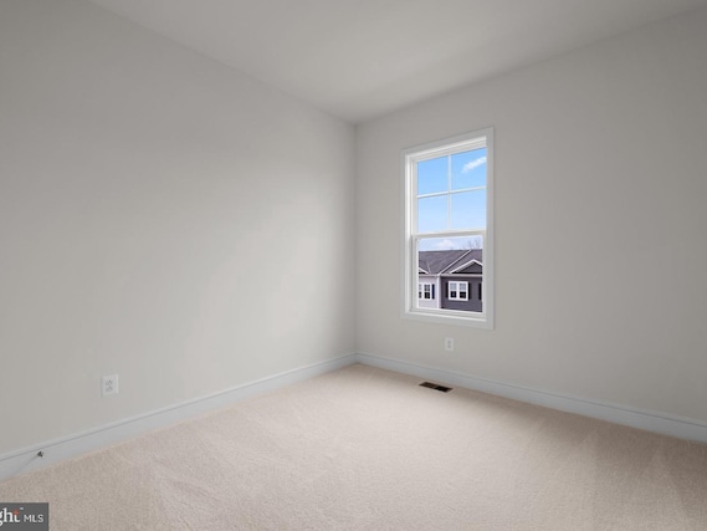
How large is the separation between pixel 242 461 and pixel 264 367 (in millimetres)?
1215

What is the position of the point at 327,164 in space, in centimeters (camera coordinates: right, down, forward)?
(-27, -107, 400)

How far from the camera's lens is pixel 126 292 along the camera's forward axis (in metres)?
2.53

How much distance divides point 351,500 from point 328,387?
167 centimetres

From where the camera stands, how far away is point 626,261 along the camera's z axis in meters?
2.60

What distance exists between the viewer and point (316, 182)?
153 inches

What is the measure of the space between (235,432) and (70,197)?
71.4 inches

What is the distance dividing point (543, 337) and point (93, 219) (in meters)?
3.33

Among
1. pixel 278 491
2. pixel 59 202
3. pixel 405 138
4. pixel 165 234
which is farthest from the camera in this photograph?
pixel 405 138

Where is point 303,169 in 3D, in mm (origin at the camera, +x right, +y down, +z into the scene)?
(-492, -954, 3748)

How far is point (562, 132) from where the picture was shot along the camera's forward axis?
288 centimetres

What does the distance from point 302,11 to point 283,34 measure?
280 millimetres

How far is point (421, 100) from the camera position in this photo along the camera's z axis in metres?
3.68

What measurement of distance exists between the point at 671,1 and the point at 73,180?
384 cm

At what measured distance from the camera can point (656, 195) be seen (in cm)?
248

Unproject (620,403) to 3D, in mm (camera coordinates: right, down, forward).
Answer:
(1898, 978, 2629)

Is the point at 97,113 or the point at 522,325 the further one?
the point at 522,325

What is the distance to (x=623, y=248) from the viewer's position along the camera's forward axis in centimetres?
261

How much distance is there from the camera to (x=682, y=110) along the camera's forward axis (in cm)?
239

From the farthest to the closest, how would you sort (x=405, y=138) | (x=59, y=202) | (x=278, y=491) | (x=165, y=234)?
(x=405, y=138) → (x=165, y=234) → (x=59, y=202) → (x=278, y=491)

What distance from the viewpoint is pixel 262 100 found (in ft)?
11.0

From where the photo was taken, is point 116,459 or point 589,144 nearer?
point 116,459

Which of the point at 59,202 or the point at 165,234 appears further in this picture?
the point at 165,234
